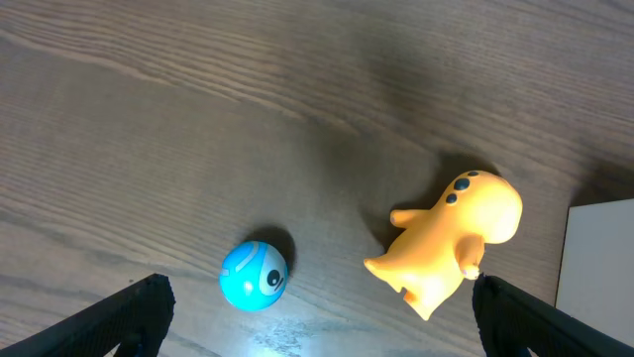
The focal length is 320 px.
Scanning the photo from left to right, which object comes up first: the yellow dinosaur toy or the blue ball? The blue ball.
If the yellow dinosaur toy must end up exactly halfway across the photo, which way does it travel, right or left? Left.
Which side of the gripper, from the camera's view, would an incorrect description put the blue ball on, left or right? Right.
